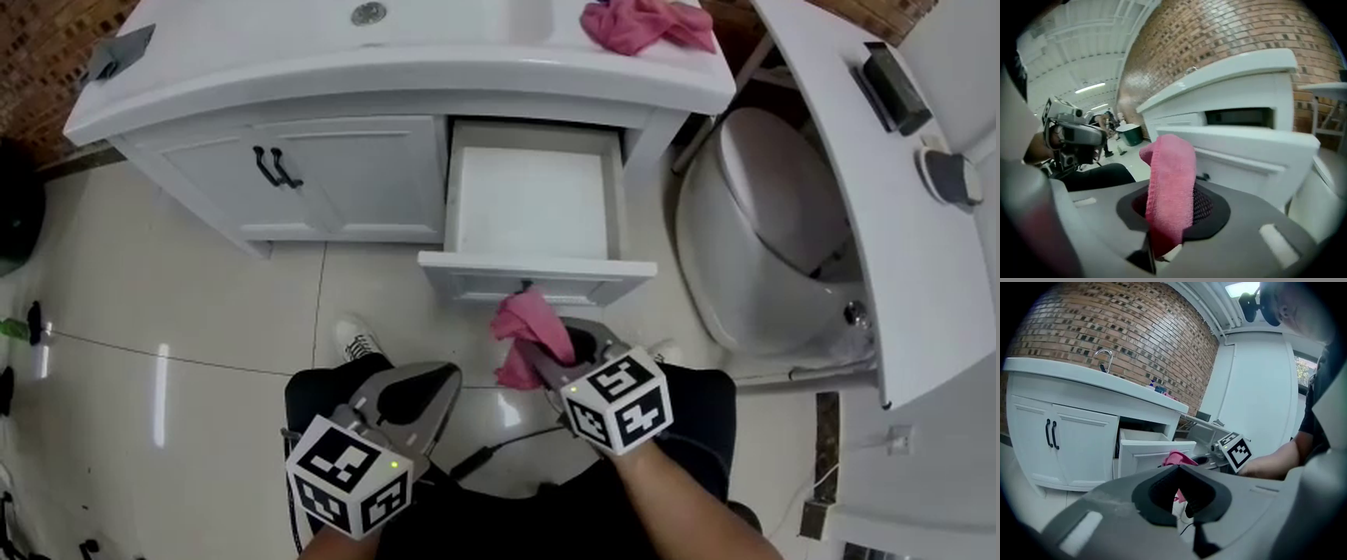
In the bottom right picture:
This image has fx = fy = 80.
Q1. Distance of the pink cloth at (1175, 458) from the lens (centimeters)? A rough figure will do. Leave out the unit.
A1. 18

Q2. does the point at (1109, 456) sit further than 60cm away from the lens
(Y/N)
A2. N

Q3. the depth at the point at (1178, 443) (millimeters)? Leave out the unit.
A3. 286

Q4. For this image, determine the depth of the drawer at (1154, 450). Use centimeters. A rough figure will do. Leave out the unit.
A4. 22

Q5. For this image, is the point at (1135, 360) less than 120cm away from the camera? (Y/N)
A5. Y

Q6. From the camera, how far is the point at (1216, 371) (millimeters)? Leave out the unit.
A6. 1230

